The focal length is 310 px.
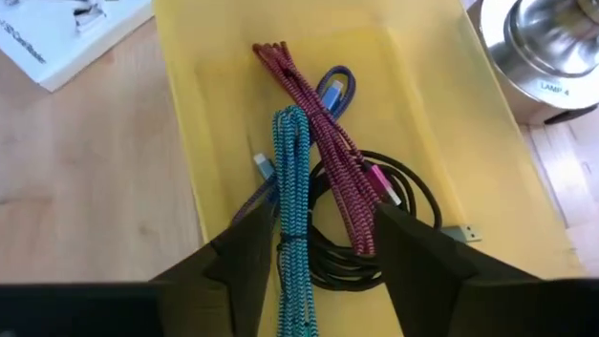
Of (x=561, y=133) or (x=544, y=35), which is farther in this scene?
(x=561, y=133)

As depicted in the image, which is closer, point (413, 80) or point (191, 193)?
point (191, 193)

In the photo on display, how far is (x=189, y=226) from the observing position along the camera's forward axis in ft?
0.679

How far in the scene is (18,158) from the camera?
0.206 m

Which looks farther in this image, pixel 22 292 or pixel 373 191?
pixel 373 191

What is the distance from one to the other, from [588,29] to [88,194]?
353 mm

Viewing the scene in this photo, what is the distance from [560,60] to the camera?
0.223 metres

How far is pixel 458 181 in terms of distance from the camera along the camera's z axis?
231mm

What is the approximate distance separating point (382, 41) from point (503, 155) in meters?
0.130

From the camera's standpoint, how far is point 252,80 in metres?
0.234

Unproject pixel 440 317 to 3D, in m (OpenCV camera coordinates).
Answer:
(0.031, 0.032, 0.067)

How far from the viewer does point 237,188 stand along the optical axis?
0.214m

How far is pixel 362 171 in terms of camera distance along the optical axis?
0.184 m

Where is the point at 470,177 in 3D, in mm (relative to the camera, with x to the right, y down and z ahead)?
(125, 6, 225)

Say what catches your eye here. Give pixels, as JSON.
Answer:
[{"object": "coiled black cable", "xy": [411, 202]}, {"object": "magenta cable", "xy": [341, 169]}, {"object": "purple cable", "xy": [335, 87]}]

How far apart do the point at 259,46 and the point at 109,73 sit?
0.112m

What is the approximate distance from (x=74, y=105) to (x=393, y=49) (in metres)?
0.246

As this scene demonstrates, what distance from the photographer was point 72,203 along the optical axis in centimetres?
20.2
